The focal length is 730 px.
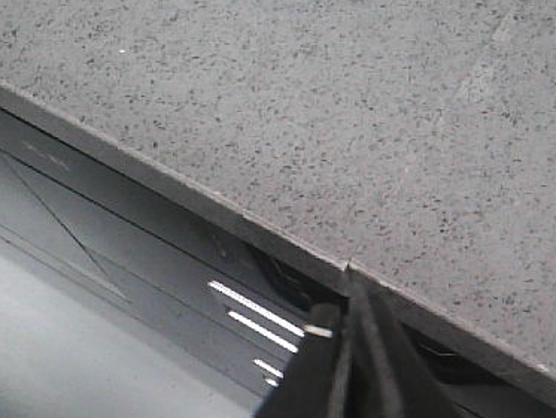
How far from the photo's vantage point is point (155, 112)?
0.399 meters

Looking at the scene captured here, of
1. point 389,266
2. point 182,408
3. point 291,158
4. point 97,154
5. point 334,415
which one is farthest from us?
point 182,408

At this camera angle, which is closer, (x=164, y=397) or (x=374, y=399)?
(x=374, y=399)

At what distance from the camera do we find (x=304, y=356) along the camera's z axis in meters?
0.096

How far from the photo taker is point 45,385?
123.9 centimetres

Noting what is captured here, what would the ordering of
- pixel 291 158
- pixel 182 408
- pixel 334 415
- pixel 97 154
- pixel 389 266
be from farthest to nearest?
pixel 182 408 → pixel 97 154 → pixel 291 158 → pixel 389 266 → pixel 334 415

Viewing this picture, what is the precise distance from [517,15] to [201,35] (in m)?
0.180

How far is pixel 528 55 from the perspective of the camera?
38.7 cm

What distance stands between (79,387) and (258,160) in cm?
95.6

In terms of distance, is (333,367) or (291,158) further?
(291,158)

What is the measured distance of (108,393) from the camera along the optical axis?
122.1 cm

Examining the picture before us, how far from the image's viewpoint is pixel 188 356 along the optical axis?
1.226m

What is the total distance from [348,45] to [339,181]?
0.286 feet

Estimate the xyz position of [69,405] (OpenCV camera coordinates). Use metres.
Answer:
(-0.325, 0.306, 1.220)

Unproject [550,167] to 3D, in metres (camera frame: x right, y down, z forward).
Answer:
(0.135, -0.020, 0.355)

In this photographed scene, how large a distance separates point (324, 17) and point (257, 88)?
0.061 metres

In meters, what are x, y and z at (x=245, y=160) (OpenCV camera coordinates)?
(-0.017, -0.025, 0.378)

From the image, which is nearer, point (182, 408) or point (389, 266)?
point (389, 266)

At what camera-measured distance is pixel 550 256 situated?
0.335m

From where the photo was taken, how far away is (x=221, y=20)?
1.390ft

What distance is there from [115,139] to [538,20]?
241 millimetres

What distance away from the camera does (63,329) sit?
128.0 centimetres

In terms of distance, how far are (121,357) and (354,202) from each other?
3.159ft
